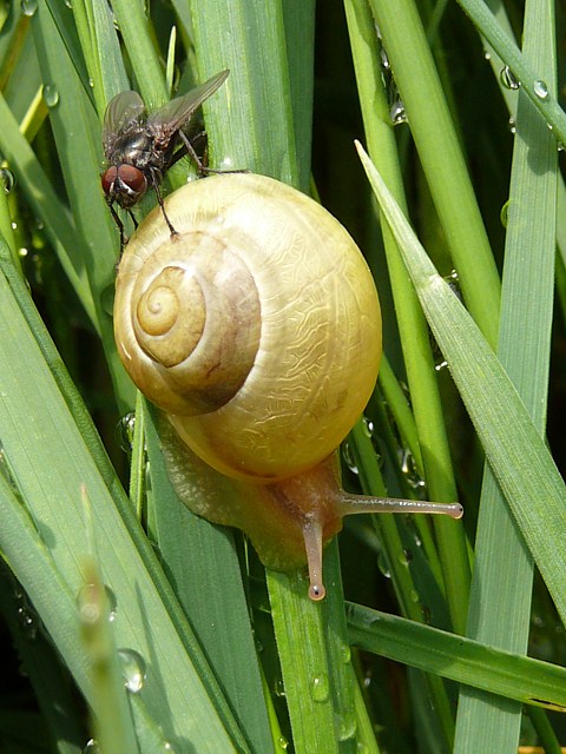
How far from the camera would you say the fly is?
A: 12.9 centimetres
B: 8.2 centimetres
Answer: B
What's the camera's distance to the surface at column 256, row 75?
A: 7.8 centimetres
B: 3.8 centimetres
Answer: A
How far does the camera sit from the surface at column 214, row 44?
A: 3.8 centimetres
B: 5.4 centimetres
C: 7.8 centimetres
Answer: C
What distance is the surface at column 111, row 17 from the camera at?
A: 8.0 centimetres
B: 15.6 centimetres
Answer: A
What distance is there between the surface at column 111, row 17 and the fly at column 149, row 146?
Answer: 0.8 centimetres
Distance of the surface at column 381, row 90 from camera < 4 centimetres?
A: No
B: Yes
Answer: A
